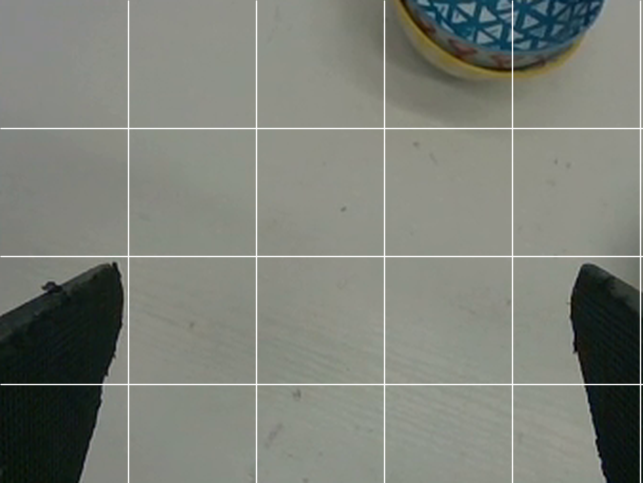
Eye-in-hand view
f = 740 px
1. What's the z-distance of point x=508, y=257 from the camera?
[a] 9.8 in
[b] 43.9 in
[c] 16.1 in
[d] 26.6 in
[c]
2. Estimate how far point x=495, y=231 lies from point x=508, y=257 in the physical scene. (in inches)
0.7 in
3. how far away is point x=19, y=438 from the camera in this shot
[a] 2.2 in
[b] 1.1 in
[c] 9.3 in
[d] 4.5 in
[d]
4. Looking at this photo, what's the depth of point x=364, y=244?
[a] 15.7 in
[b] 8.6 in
[a]
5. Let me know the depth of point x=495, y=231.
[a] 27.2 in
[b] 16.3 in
[b]
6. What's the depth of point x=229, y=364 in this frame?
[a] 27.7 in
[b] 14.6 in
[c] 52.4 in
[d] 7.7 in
[b]
